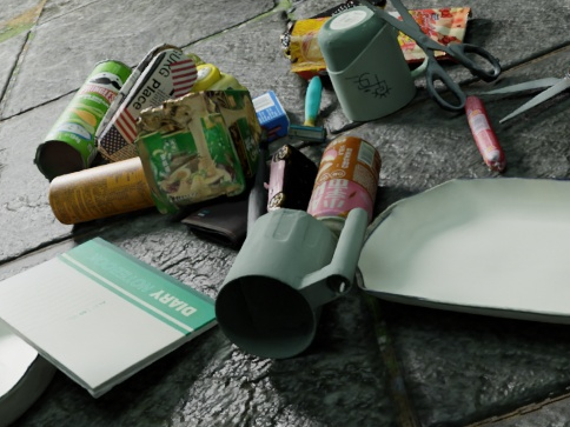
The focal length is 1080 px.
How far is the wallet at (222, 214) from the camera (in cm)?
110.5
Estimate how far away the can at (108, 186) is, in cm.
122.2
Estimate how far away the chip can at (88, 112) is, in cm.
143.8
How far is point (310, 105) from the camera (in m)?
1.218
